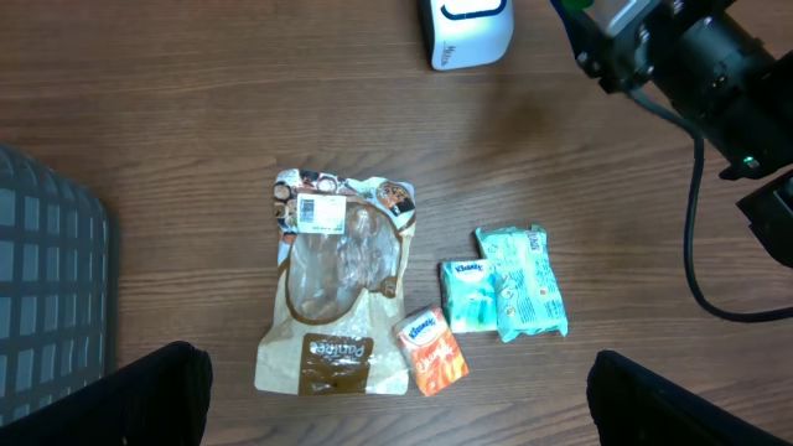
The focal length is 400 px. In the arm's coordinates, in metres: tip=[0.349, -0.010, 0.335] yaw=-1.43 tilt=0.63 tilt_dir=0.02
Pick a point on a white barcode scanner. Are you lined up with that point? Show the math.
White barcode scanner: at (468, 30)
Where the gripper would land if lowered vertically: (368, 309)
Error right in the picture: about 0.099 m
Error up in the picture: about 0.289 m
Picture right, in the arm's axes = (cos(yaw), sin(yaw)) = (cos(-1.43), sin(-1.43)) = (0.140, -0.990)
Picture up, in the arm's axes = (-sin(yaw), cos(yaw)) = (0.990, 0.140)
Move = error right * picture right + error up * picture up = 0.099 * (0.140, -0.990) + 0.289 * (0.990, 0.140) = (0.300, -0.058) m
Target = tip + move = (0.349, -0.010) + (0.300, -0.058) = (0.649, -0.068) m
Distance to move = sqrt(0.300^2 + (-0.058)^2) = 0.306 m
Lined up (within 0.02 m)? 0.306 >= 0.02, so no
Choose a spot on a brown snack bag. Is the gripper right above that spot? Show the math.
Brown snack bag: at (335, 297)
Where the gripper would land if lowered vertically: (368, 309)
Error right in the picture: about -0.033 m
Error up in the picture: about 0.011 m
Picture right, in the arm's axes = (cos(yaw), sin(yaw)) = (cos(-1.43), sin(-1.43)) = (0.140, -0.990)
Picture up, in the arm's axes = (-sin(yaw), cos(yaw)) = (0.990, 0.140)
Move = error right * picture right + error up * picture up = -0.033 * (0.140, -0.990) + 0.011 * (0.990, 0.140) = (0.006, 0.034) m
Target = tip + move = (0.349, -0.010) + (0.006, 0.034) = (0.355, 0.024) m
Distance to move = sqrt(0.006^2 + 0.034^2) = 0.035 m
Lined up (within 0.02 m)? 0.035 >= 0.02, so no
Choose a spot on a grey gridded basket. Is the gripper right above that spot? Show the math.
Grey gridded basket: at (51, 285)
Where the gripper would land if lowered vertically: (368, 309)
Error right in the picture: about -0.240 m
Error up in the picture: about 0.018 m
Picture right, in the arm's axes = (cos(yaw), sin(yaw)) = (cos(-1.43), sin(-1.43)) = (0.140, -0.990)
Picture up, in the arm's axes = (-sin(yaw), cos(yaw)) = (0.990, 0.140)
Move = error right * picture right + error up * picture up = -0.240 * (0.140, -0.990) + 0.018 * (0.990, 0.140) = (-0.016, 0.240) m
Target = tip + move = (0.349, -0.010) + (-0.016, 0.240) = (0.333, 0.230) m
Distance to move = sqrt((-0.016)^2 + 0.240^2) = 0.241 m
Lined up (within 0.02 m)? 0.241 >= 0.02, so no
